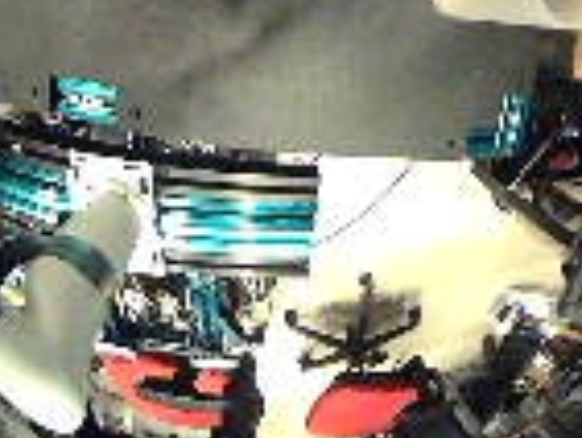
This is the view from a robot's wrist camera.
Farther one, the surface at (464, 316) or the surface at (352, 274)? The surface at (464, 316), by depth.
Let me know the depth of the surface at (427, 345). In m, please. A rough figure will do. 2.1m from the camera.
Verify: the surface at (390, 18) has smaller depth from the camera than the surface at (138, 88). Yes
Along the viewing direction, how far away is the surface at (451, 287)? In m, please. A rough figure will do. Roughly 1.8m.
need distance the surface at (138, 88) to the surface at (464, 316)
In m, please. A rough figure will do. Approximately 2.3m.
What depth would a depth sensor at the camera report for the surface at (501, 233)? In m, please. A rough figure will do. About 1.7m.
What is the Euclidean distance between the surface at (390, 18) and the surface at (427, 345)? In m, please. A rough figure will do. Roughly 2.3m in a straight line.
